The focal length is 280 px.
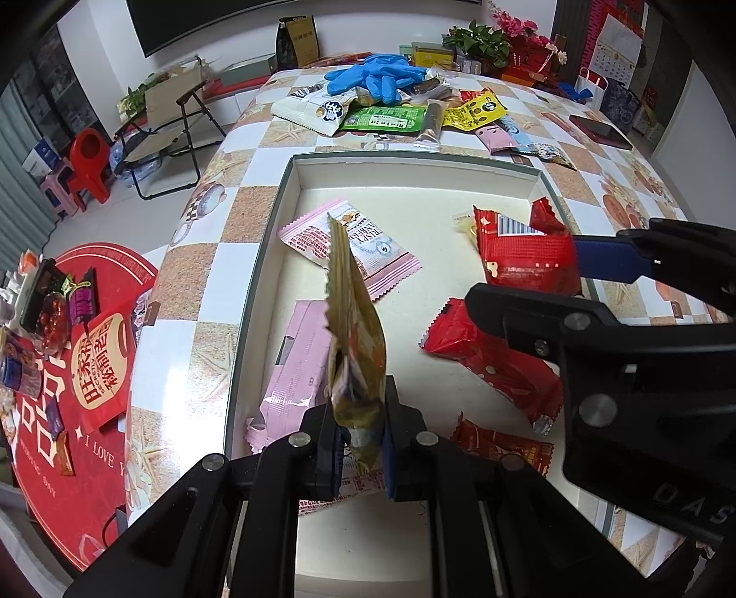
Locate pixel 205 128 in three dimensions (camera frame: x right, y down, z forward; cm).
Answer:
(-80.1, -94.8, 105.3)

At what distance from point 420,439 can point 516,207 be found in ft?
0.627

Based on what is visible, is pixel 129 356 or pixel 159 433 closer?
pixel 159 433

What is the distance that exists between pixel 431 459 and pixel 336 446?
0.027 meters

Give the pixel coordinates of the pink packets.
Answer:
(295,368)

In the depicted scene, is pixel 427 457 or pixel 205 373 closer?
pixel 427 457

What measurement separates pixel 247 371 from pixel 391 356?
7.2 cm

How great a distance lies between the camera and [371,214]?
0.603 ft

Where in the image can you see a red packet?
(525, 258)

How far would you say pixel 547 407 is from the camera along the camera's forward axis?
113mm

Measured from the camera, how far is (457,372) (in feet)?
0.447

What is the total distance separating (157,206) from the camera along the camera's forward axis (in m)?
1.028

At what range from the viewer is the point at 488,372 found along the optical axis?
0.128 metres

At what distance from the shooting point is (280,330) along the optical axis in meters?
0.152

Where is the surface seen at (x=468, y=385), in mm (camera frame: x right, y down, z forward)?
(54, 37, 133)

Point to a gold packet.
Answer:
(354, 331)

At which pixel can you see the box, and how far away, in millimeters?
(272, 221), 150 millimeters

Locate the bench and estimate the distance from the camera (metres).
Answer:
[216,285], 0.163 metres

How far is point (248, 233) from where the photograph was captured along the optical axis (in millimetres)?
180

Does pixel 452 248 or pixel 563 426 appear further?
pixel 452 248

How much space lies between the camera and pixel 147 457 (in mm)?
116

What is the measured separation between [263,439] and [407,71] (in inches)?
15.77
